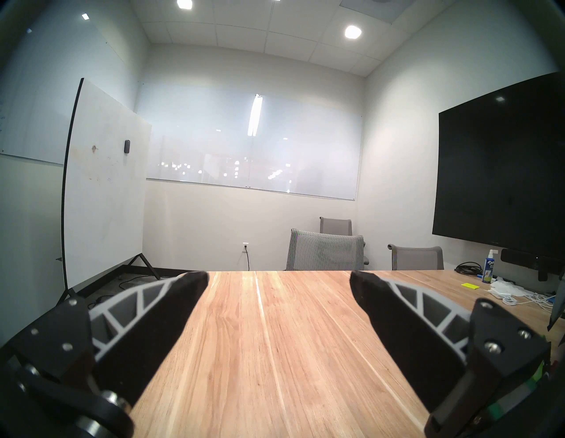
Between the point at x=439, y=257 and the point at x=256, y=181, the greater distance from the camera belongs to the point at x=256, y=181.
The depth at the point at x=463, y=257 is 1.4m.
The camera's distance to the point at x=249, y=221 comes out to 2.8m.
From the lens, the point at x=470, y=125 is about 1.2m away.
